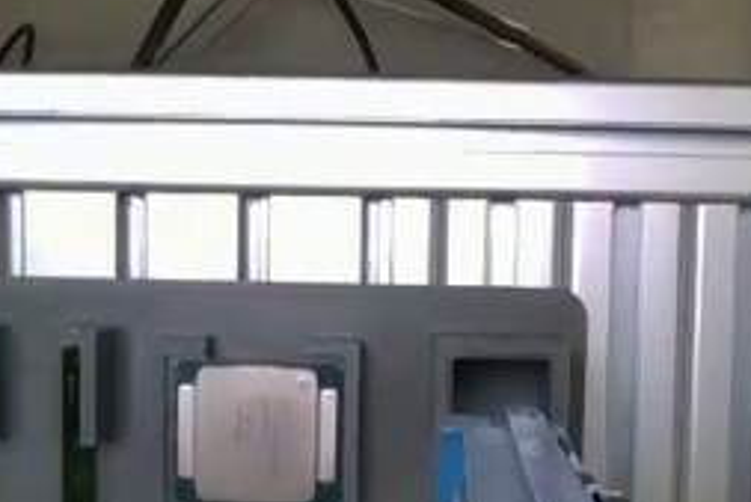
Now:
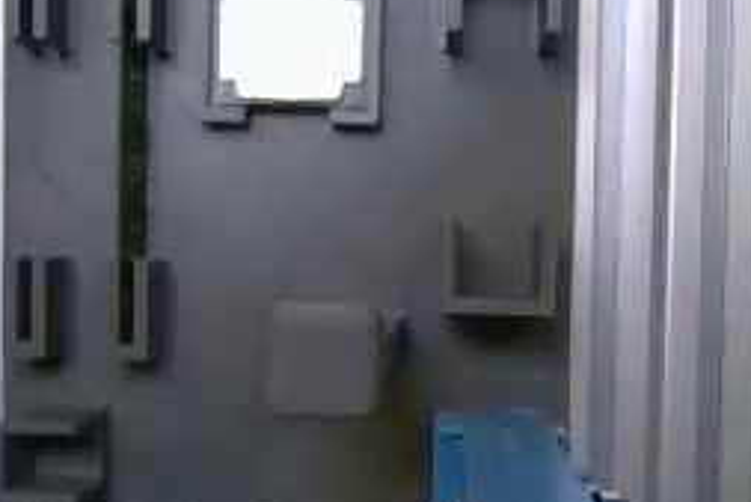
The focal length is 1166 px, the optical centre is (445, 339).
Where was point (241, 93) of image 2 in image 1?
[201, 495]
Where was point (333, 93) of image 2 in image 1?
[305, 495]
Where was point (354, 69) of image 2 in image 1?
[329, 466]
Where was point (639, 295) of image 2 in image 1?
out of view
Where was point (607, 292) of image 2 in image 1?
out of view
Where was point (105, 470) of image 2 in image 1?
out of view
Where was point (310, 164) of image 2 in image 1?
out of view
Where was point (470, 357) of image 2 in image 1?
out of view
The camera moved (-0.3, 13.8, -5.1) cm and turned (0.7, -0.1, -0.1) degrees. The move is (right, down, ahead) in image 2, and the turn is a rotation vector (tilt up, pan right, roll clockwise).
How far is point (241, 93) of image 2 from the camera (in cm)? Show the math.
Same point in image 1: (201, 495)
Lens distortion: small
Corrected for the turn = (201, 495) rotated by (-0.7, 0.1, 0.1) degrees = (202, 509)
Disparity in y = 509 − 93 = 416 px
Pixels from centre = 509 − 339 = 170 px
Depth = (focal length × move down − pixels from centre × move ahead) ÷ disparity = (1166 × 13.8 − 170 × (-5.1)) ÷ 416 = (16090.8 − (-867)) ÷ 416 = 16957.8 ÷ 416 = 40.8 cm
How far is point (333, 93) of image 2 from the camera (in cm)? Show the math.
Same point in image 1: (305, 495)
Lens distortion: small
Corrected for the turn = (305, 495) rotated by (-0.7, 0.1, 0.1) degrees = (307, 509)
Disparity in y = 509 − 93 = 416 px
Pixels from centre = 509 − 339 = 170 px
Depth = (focal length × move down − pixels from centre × move ahead) ÷ disparity = (1166 × 13.8 − 170 × (-5.1)) ÷ 416 = (16090.8 − (-867)) ÷ 416 = 16957.8 ÷ 416 = 40.8 cm
